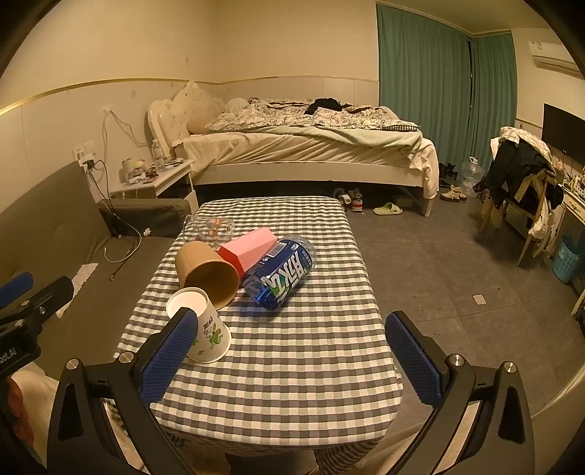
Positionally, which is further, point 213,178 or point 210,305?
point 213,178

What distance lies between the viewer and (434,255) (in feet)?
3.903

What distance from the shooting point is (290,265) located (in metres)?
0.313

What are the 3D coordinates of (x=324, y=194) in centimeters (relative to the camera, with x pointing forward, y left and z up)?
(179.9, -26.2, 41.6)

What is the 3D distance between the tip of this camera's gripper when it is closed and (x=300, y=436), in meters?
0.169

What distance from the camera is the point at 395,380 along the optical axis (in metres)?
0.218

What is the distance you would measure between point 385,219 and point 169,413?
1644 mm

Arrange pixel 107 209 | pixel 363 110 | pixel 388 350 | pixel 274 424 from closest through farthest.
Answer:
pixel 274 424 < pixel 388 350 < pixel 107 209 < pixel 363 110

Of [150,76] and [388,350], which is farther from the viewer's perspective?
[150,76]

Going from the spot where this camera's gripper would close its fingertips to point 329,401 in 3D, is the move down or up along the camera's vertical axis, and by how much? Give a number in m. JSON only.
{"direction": "down", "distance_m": 0.139}

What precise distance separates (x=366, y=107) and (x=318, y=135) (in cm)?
101.4

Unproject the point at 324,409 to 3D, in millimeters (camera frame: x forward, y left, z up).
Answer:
(198, -35, -181)

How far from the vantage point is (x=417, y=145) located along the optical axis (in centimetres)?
127.9

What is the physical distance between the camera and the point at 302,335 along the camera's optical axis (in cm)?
28.4

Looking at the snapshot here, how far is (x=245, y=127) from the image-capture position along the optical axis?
141.5 centimetres

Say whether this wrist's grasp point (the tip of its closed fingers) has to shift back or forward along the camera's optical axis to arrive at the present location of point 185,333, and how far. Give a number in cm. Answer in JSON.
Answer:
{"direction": "back", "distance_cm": 4.2}

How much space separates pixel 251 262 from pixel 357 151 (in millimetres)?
1319

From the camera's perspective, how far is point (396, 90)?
223.8 centimetres

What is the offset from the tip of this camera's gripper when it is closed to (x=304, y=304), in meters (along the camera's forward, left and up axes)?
(0.199, -0.016, -0.052)

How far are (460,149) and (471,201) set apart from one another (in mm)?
1319

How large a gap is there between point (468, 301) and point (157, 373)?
1281mm

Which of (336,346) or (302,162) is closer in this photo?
(336,346)

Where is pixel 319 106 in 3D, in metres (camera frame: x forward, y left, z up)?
(1.834, -0.251, 1.317)

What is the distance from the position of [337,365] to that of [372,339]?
63 millimetres

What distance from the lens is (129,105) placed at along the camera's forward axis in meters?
1.002

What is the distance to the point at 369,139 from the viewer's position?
4.294ft

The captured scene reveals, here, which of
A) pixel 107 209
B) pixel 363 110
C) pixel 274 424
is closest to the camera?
pixel 274 424
